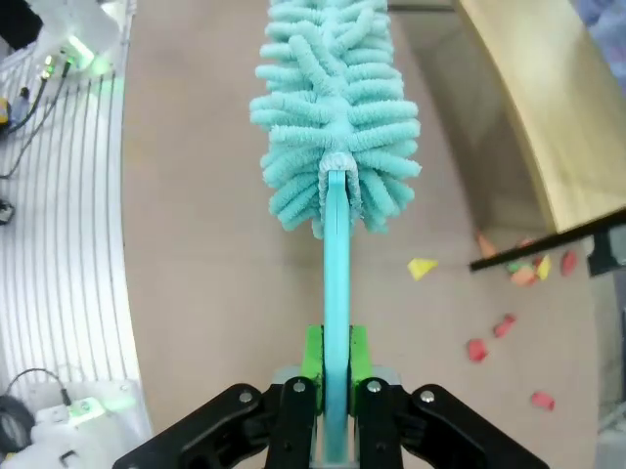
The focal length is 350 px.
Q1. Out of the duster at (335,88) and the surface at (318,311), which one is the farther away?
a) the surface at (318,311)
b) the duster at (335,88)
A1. a

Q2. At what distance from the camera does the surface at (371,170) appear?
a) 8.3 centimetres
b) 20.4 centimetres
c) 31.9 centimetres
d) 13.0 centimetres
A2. d

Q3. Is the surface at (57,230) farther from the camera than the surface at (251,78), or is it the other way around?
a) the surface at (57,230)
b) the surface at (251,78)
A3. a

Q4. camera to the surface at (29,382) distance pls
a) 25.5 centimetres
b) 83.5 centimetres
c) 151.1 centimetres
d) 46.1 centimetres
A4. d

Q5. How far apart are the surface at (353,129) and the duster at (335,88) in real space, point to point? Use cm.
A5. 1.8 centimetres

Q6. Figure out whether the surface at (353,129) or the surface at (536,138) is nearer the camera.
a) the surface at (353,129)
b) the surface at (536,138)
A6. a

